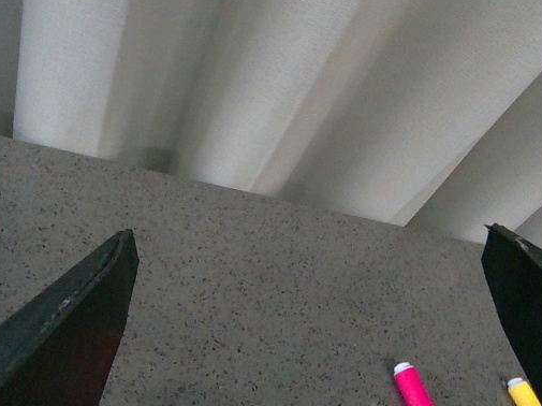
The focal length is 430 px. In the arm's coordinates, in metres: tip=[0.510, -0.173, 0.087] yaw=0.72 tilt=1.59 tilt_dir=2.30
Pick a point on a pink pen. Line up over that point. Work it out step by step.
Pink pen: at (412, 388)
Going straight down, the gripper lands: below the picture
Gap right in the picture ≈ 0.171 m
Gap up in the picture ≈ 0.101 m
Picture right, in the arm's axes = (cos(yaw), sin(yaw)) = (cos(0.72), sin(0.72)) = (0.752, 0.659)
Picture up, in the arm's axes = (-sin(yaw), cos(yaw)) = (-0.659, 0.752)
Move = gap right × picture right + gap up × picture up = 0.171 × (0.752, 0.659) + 0.101 × (-0.659, 0.752) = (0.062, 0.189) m
New position = tip + move = (0.510, -0.173) + (0.062, 0.189) = (0.572, 0.016) m
Length of the move = √(0.062² + 0.189²) = 0.199 m
Already lined up (within 0.02 m)? 0.199 ≥ 0.02, so no
